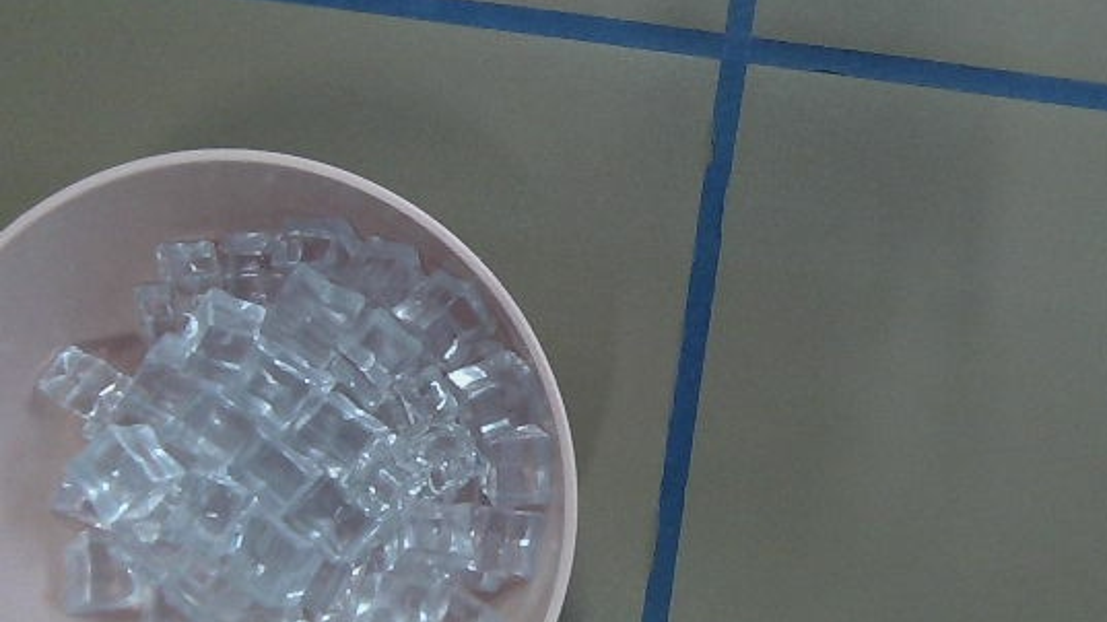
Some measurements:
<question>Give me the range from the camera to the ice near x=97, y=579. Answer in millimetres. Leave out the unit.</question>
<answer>323</answer>
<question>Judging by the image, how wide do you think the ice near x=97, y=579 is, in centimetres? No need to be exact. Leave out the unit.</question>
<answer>2</answer>
